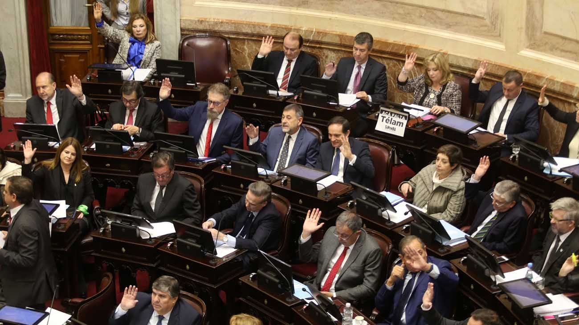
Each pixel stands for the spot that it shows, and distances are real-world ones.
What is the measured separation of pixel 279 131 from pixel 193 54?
12.8ft

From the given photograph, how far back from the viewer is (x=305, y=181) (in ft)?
41.4

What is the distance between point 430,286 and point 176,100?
6.71 metres

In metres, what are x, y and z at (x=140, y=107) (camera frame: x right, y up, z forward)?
(-1.47, 0.54, 15.24)

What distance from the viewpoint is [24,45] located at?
1842cm

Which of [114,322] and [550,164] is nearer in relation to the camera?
[114,322]

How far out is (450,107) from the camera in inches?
598

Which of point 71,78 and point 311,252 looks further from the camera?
point 71,78

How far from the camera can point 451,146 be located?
1245 cm

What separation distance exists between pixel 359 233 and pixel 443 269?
1.00 m

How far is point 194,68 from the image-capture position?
1683 centimetres

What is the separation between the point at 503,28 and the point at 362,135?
1766 millimetres

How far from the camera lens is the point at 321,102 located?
15398 mm

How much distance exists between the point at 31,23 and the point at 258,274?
8223 mm

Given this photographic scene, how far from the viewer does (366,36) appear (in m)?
16.0

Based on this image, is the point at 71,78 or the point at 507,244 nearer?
the point at 507,244

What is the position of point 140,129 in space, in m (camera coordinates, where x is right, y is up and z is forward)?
(-1.46, 0.32, 15.09)

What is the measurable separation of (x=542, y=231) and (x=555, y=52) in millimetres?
2784

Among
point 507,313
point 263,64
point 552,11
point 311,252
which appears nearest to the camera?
point 507,313

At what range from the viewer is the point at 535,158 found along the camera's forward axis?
12.4 m

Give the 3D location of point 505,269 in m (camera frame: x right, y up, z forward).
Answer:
(1.48, -0.73, 10.63)

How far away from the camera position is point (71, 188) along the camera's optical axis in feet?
43.3

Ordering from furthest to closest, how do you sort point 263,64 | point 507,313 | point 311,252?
point 263,64, point 311,252, point 507,313
